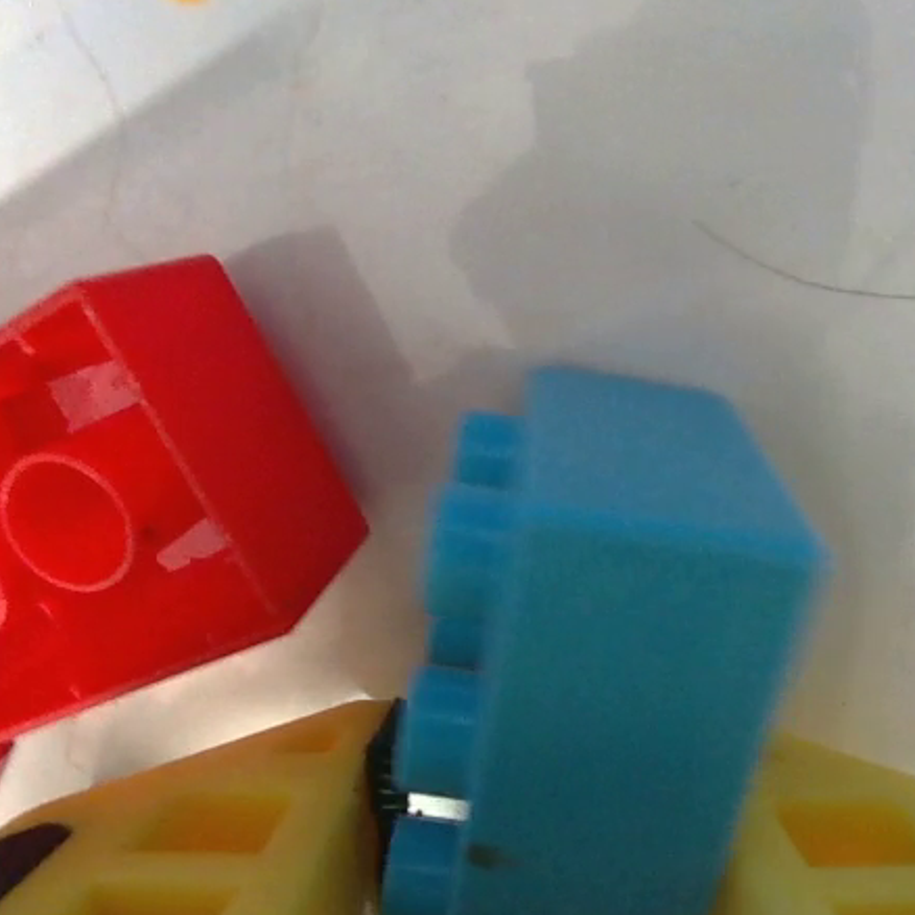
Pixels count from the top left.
1. Scanning the image left to right, which of the red brick at (67, 514) or the blue brick at (619, 661) would the arm reach last?
the blue brick
2. Suppose the picture is mirrored left-to-right. Is the blue brick at (619, 661) then to the right or left of the red brick at (67, 514)?
left
